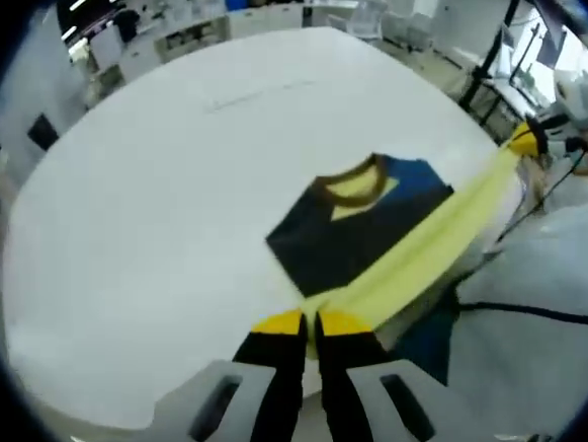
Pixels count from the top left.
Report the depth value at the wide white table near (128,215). 0.318m
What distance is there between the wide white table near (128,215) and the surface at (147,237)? 0.081m
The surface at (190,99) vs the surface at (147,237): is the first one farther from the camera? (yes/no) yes
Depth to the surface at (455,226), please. 0.144m
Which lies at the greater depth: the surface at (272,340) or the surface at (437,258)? the surface at (437,258)
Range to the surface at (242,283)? 0.271m
